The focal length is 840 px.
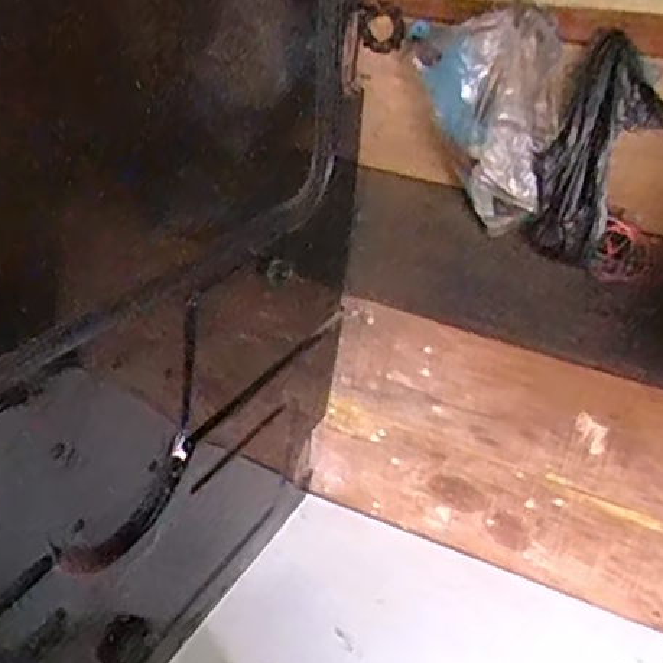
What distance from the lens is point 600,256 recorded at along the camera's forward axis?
37.24 inches

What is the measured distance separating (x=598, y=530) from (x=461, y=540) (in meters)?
0.199

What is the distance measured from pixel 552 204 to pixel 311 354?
419 millimetres

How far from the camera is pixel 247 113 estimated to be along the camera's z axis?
1.067m

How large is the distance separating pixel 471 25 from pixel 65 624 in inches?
30.19

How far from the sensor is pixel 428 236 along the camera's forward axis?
3.636ft

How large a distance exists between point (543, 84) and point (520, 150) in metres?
0.075

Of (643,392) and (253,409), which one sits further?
(253,409)

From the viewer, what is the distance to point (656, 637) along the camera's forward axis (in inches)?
44.12

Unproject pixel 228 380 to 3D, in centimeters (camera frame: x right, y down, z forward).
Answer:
(-15.2, 7.3, 124.5)

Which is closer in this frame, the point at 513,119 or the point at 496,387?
the point at 513,119

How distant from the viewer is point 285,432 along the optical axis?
126.5 centimetres

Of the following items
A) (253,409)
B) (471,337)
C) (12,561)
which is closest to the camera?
(12,561)

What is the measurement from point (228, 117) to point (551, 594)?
78.5 centimetres

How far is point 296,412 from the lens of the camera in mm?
1252

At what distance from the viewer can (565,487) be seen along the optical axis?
1.119m

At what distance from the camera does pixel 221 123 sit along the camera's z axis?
3.626 ft

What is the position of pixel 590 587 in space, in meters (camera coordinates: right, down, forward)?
(0.352, 0.348, 1.159)

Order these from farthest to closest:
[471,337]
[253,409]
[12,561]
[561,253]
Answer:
[253,409]
[471,337]
[561,253]
[12,561]

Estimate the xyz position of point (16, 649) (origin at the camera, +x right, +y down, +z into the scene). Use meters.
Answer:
(-0.322, 0.325, 0.857)

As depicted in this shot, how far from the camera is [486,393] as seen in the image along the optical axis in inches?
43.62

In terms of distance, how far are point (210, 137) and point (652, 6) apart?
56.6 centimetres

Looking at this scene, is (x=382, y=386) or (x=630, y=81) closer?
(x=630, y=81)
